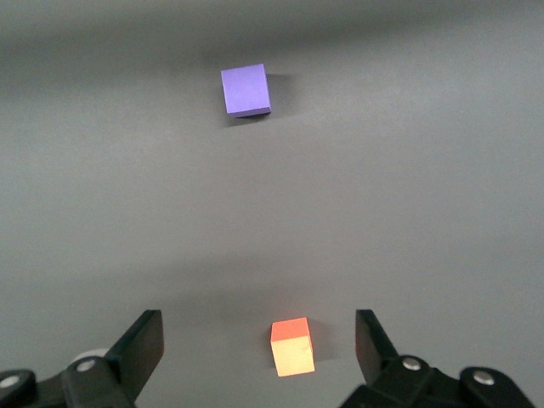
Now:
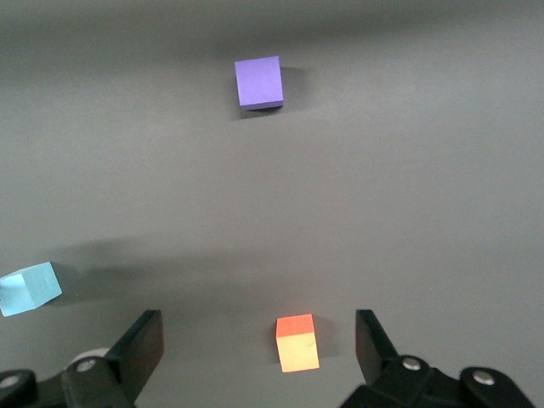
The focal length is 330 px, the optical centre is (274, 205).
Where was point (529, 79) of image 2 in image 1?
[513, 78]
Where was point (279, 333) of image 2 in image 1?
[274, 337]
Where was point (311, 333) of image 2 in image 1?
[306, 337]
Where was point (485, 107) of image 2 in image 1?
[471, 107]
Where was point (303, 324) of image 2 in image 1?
[297, 328]
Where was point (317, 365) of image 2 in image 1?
[313, 369]
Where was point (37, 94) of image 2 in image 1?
[31, 108]
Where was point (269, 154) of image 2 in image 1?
[258, 160]
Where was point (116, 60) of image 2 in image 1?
[106, 73]
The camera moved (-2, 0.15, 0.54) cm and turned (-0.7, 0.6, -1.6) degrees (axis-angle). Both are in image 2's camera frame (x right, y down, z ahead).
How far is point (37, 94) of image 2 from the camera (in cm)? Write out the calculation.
Match in image 1: (31, 108)
Lens distortion: small
Corrected for the turn = (31, 108) rotated by (0.7, -0.6, 1.6) degrees = (28, 96)
Shift in x = 28 - 37 = -9 px, too small to triangulate
Depth ≈ 52.6 cm
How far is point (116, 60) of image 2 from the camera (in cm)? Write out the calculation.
Match in image 1: (106, 73)
Lens distortion: small
Corrected for the turn = (106, 73) rotated by (0.7, -0.6, 1.6) degrees = (105, 63)
Shift in x = 105 - 116 = -11 px
Pixels from centre = 105 - 274 = -169 px
Depth = (focal length · move right - pixels from centre · move ahead) / shift = (330 · (-2) - (-169) · 0.54) / (-11) = (-660 - (-91.26)) / (-11) = -568.74 / (-11) = 51.7 cm
